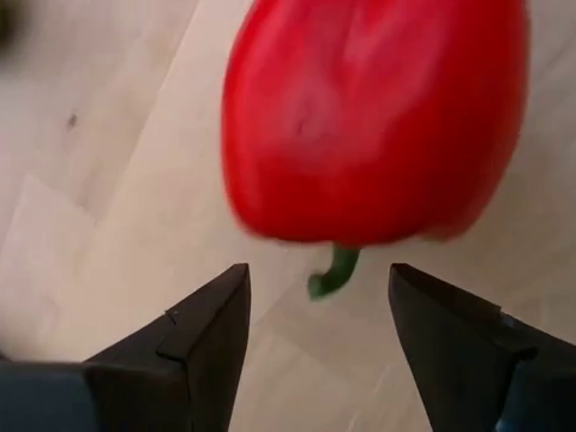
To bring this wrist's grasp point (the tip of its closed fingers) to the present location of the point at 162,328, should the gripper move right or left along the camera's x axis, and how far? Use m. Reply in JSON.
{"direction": "left", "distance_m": 0.032}

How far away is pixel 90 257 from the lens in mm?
190

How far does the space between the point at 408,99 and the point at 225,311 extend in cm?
5.4

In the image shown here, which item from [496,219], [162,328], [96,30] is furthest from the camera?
[96,30]

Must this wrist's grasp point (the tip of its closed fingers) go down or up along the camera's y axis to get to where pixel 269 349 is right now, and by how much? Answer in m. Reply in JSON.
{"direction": "down", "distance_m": 0.041}

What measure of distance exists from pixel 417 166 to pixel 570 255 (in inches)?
3.91

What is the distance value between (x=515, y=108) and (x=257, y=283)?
0.12 meters

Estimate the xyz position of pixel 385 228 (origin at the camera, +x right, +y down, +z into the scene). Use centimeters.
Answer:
(2.1, 0.3, 8.3)

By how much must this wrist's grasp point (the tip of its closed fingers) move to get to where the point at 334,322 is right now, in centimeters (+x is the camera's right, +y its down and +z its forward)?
(1.0, 2.5, 5.7)

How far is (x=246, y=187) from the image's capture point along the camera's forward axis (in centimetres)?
8.9

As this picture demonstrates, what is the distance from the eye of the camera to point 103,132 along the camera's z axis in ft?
0.56

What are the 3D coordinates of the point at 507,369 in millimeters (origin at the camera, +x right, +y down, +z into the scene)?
(34, 24, 60)

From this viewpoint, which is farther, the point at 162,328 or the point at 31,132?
the point at 31,132

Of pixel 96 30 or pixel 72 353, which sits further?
pixel 72 353

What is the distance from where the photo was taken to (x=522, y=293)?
145 mm

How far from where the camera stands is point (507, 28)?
2.99 inches

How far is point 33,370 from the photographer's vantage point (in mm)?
35

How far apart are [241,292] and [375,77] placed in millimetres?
54

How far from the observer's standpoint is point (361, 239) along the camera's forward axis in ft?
0.28

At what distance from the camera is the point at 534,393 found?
2.15 inches

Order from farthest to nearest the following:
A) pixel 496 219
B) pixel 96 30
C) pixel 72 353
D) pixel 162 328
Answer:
pixel 72 353
pixel 96 30
pixel 496 219
pixel 162 328

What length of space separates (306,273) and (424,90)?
10.4 centimetres

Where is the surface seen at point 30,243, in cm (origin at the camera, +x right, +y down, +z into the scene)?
(-13.2, 1.4, 19.7)

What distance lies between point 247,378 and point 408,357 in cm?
10.6

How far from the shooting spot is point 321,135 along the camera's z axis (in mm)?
78

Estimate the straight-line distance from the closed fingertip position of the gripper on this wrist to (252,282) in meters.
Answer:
0.07
